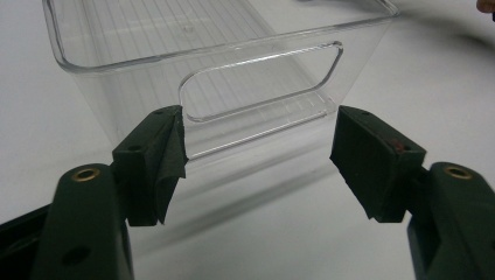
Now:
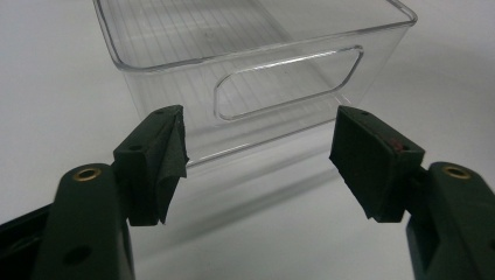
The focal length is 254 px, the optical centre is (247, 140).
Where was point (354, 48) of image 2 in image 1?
[332, 44]
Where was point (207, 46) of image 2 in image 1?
[185, 41]
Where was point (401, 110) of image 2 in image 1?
[385, 107]
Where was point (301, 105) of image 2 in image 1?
[283, 103]
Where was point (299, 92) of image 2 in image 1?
[281, 90]
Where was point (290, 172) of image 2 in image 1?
[269, 174]
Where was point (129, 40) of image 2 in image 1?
[102, 35]
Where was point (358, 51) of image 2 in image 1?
[338, 48]
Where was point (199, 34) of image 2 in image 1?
[177, 29]
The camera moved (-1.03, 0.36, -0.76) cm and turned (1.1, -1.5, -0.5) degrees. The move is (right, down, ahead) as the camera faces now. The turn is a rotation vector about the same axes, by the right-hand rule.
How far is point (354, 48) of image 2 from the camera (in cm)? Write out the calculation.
In image 1: (332, 44)
Lens distortion: small
Without the rotation = (332, 44) rotated by (-1.1, 1.5, 0.5) degrees = (340, 49)
Shift in x = 340 - 354 = -14 px
Pixels from centre = 340 - 247 = 93 px
Depth = (focal length × move right - pixels from centre × move ahead) / shift = (254 × (-1.03) - 93 × (-0.76)) / (-14) = (-261.62 - (-70.68)) / (-14) = -190.94 / (-14) = 13.6 cm
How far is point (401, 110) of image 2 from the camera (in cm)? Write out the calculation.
In image 1: (385, 107)
Lens distortion: small
Without the rotation = (385, 107) rotated by (-1.1, 1.5, 0.5) degrees = (394, 113)
Shift in x = 394 - 401 = -7 px, too small to triangulate
Depth ≈ 21.4 cm
